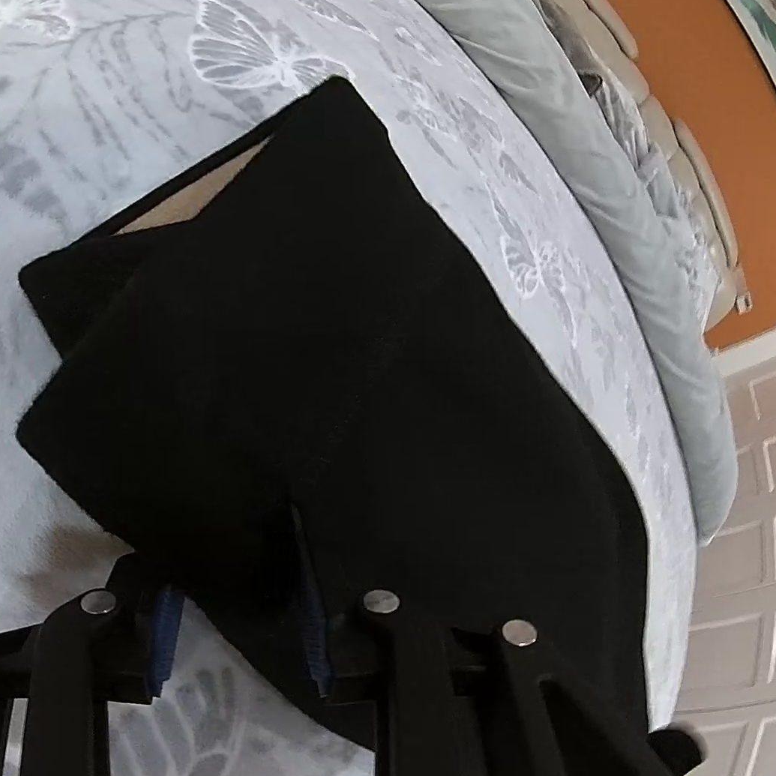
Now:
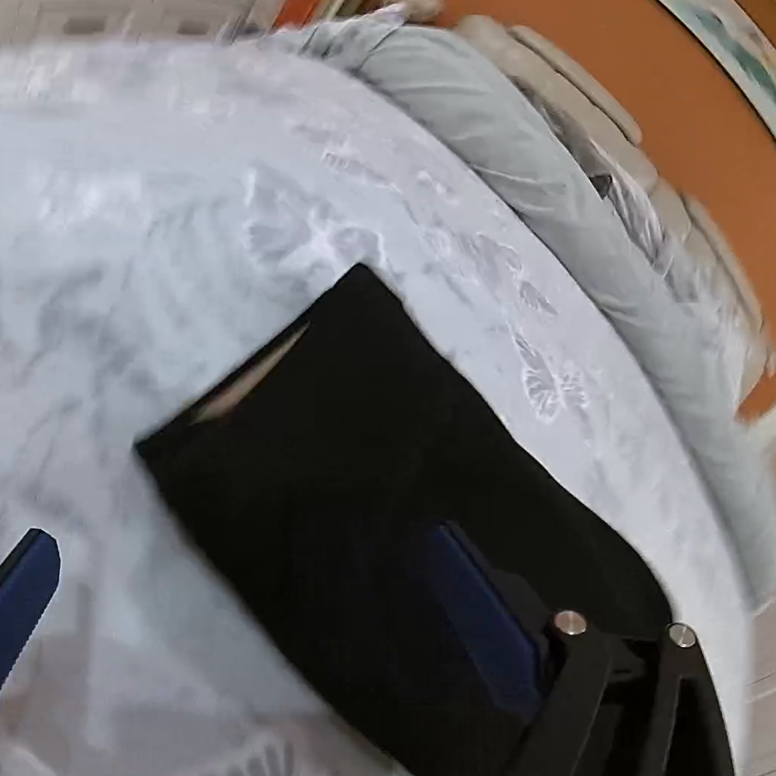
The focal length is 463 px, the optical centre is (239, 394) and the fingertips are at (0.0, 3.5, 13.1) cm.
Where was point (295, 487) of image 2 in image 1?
[240, 333]
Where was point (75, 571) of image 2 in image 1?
out of view
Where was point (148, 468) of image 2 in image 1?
[34, 300]
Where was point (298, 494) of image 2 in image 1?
[243, 342]
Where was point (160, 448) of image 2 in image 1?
[53, 271]
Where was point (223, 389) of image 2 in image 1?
[149, 203]
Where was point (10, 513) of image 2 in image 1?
out of view
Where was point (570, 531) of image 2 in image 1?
[551, 420]
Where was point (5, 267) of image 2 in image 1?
out of view
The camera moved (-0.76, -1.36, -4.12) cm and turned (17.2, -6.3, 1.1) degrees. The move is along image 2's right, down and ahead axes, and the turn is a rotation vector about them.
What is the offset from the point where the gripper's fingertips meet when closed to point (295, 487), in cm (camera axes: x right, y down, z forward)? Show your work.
Same point in image 1: (240, 333)
Lens distortion: too large to triangulate
Depth by eye ≈ 18.8 cm
Right of the camera = (x − centre x) × depth / focal length = (295 − 239) × 18.8 / 463 = 2.3 cm
Down from the camera = (y − centre y) × depth / focal length = (487 − 394) × 18.8 / 463 = 3.8 cm
From the fingertips = (right, down, depth) − fingertips = (2.3, 3.8, 18.8) − (0.0, 3.5, 13.1) = (2.3, 0.3, 5.7) cm
Would closing now pinch that exact spot? no
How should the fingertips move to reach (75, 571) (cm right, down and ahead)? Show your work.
Same point in image 1: out of view, so can't triangulate
Depth by eye ≈ 13.8 cm
Right of the camera ≈ -5.4 cm
Down from the camera ≈ 5.8 cm
From the fingertips = (right, down, depth) − fingertips = (-5.4, 5.8, 13.8) − (0.0, 3.5, 13.1) = (-5.4, 2.3, 0.7) cm
Would closing now pinch that exact spot? no
